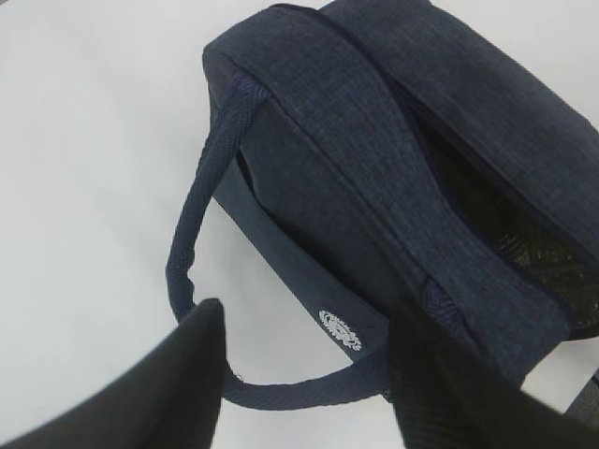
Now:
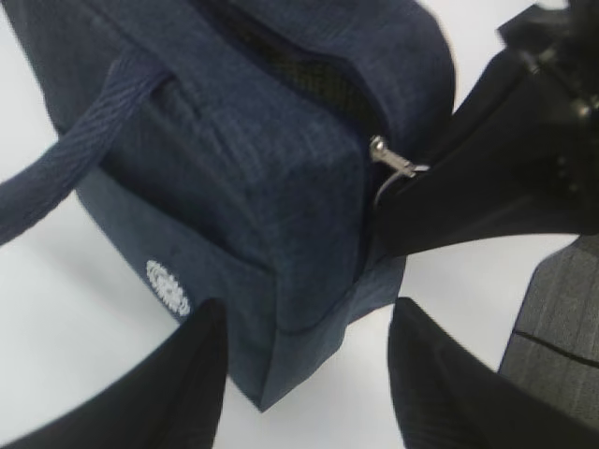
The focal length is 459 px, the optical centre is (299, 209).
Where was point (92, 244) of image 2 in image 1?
[220, 223]
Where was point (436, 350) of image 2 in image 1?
on the gripper
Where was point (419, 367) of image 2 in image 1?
on the gripper
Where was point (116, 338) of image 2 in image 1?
[232, 316]
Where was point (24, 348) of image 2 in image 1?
[156, 306]
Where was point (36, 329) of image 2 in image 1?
[167, 291]
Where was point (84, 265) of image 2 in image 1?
[212, 241]
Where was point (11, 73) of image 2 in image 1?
[160, 16]
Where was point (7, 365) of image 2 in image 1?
[140, 318]
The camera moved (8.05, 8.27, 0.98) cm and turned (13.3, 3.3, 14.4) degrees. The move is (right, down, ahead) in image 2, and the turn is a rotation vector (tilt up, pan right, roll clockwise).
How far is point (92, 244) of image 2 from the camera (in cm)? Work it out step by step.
In image 1: (220, 223)
Lens distortion: small
Without the rotation = (220, 223) rotated by (-13.3, -3.3, -14.4) degrees = (209, 356)
Disparity in x = 209 − 92 = 117 px
Pixels from centre = 209 − 299 = -90 px
Depth = (focal length × move right − pixels from centre × move ahead) / disparity = (459 × 8.05 − (-90) × 0.98) / 117 = (3694.95 − (-88.2)) / 117 = 3783.15 / 117 = 32.3 cm
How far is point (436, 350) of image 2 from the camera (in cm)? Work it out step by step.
In image 1: it moves with the camera, so can't triangulate
Depth by eye ≈ 9.1 cm
